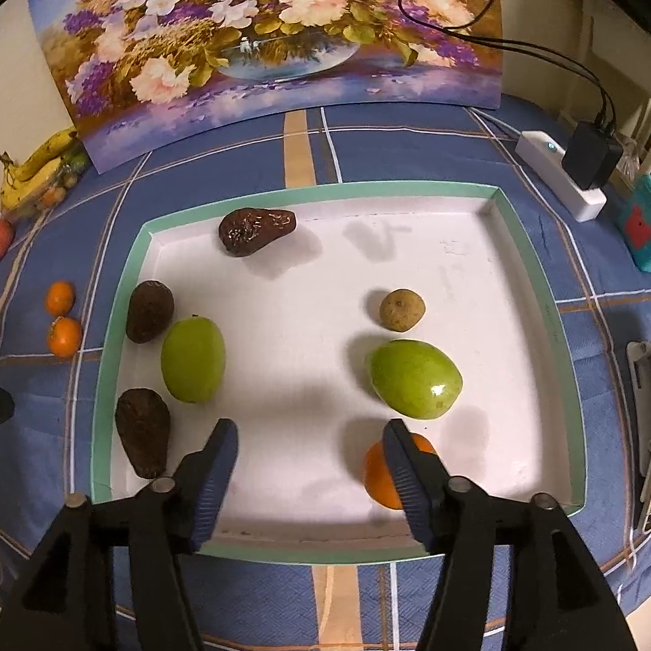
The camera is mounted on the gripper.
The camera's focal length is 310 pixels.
A person stands across from the camera looking straight at it. To that person, is the orange near 64,335 on the right or left side of the small brown fruit near 403,307?

Right

Suppose the orange near 64,335 is centered in the frame; which way should the camera turn to center the small brown fruit near 403,307 instead, left or right?

Right

